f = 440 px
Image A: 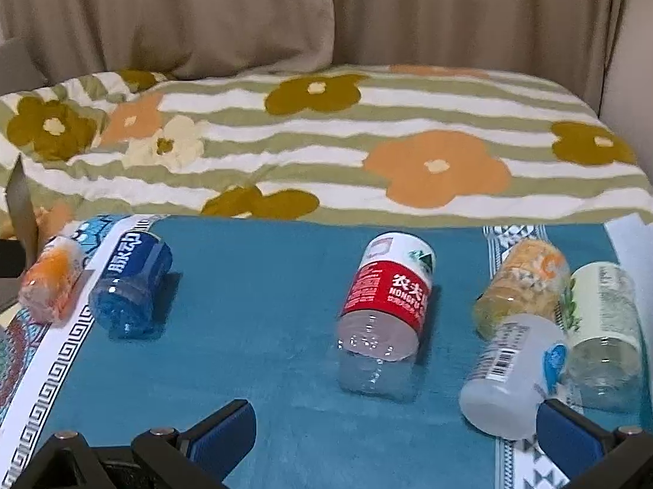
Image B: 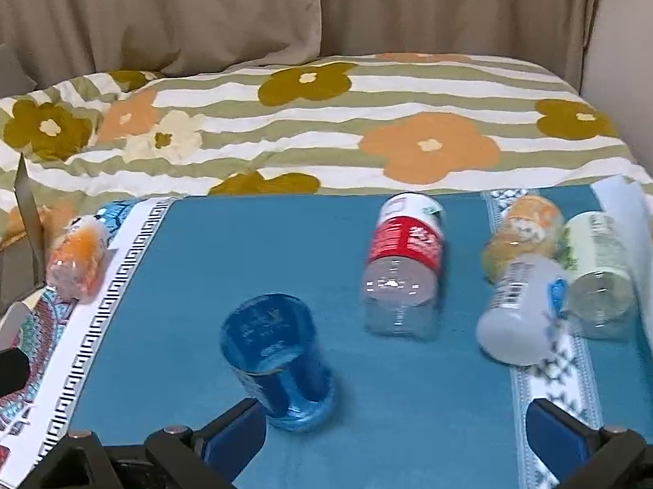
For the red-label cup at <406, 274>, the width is 2.5 in.
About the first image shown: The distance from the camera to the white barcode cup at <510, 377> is 10.6 in.
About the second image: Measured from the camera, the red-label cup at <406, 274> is 13.6 in away.
